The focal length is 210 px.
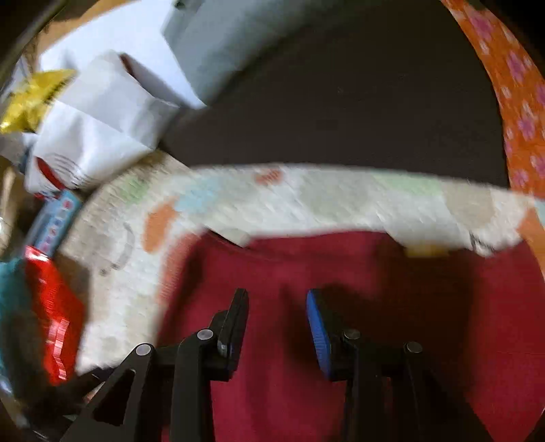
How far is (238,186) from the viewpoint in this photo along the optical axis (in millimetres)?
290

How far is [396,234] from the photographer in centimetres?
16.9

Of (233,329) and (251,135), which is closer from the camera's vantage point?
(233,329)

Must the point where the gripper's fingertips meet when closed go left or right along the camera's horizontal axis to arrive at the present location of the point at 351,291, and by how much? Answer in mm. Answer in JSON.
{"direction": "right", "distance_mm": 55}

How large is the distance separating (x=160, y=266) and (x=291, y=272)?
7.55 inches

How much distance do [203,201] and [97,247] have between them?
0.989 ft

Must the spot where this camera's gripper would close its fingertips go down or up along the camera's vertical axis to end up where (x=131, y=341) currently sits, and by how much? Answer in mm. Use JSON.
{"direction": "down", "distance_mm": 96}

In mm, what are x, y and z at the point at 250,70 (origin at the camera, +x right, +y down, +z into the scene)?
(-32, -230, 212)

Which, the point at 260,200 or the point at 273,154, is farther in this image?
the point at 273,154

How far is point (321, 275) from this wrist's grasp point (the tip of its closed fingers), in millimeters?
44

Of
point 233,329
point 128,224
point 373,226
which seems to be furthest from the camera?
point 128,224

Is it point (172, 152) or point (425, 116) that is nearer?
point (425, 116)

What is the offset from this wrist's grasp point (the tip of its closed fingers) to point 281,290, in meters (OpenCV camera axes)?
(0.005, 0.001, 0.028)

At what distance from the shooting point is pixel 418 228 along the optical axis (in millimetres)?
165

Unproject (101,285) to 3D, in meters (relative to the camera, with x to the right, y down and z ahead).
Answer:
(-0.317, 0.082, 0.285)

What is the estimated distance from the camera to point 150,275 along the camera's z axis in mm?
254

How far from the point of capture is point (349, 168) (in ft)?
0.821

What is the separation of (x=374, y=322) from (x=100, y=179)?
583 millimetres

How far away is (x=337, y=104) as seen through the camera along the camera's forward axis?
201 millimetres

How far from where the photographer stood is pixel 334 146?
245 millimetres

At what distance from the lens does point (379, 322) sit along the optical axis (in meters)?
0.123

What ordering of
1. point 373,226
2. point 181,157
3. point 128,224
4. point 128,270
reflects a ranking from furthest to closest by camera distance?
1. point 181,157
2. point 128,224
3. point 128,270
4. point 373,226

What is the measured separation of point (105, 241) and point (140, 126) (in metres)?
0.261

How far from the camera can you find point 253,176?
296mm

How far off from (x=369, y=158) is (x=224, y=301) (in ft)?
0.765

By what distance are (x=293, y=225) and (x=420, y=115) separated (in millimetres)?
196

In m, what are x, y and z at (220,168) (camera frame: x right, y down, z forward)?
(-0.096, -0.131, 0.353)
